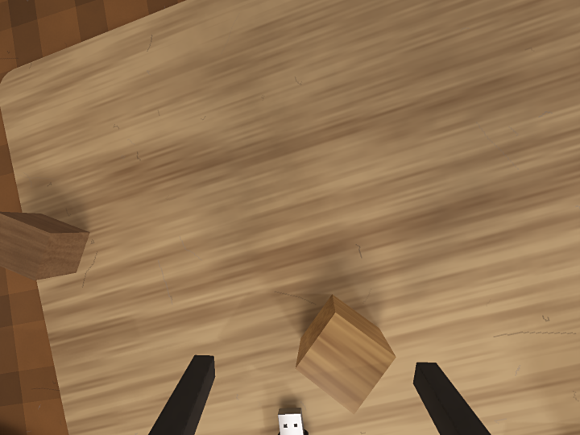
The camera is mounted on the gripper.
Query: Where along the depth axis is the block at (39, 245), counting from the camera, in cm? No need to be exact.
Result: Around 13cm
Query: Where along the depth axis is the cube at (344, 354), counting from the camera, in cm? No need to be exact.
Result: Around 10cm
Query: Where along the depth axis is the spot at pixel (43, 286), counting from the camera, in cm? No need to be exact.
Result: Around 16cm
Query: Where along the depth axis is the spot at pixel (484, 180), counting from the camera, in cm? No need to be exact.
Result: Around 13cm
